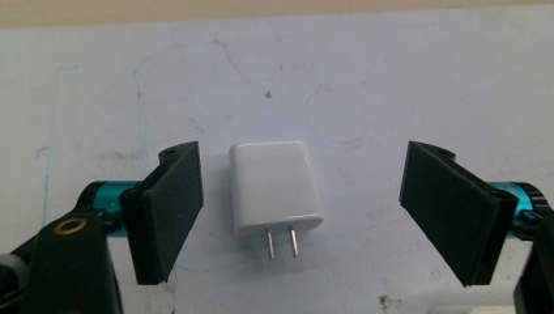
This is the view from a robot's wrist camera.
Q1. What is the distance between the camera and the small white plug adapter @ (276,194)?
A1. Approx. 14.9 centimetres

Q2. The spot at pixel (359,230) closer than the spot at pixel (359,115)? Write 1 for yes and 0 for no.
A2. 1

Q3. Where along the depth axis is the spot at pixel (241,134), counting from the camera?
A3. Approx. 19.6 centimetres

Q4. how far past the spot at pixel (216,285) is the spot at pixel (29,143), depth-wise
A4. Approx. 2.4 centimetres

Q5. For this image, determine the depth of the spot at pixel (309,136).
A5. Approx. 20.3 centimetres

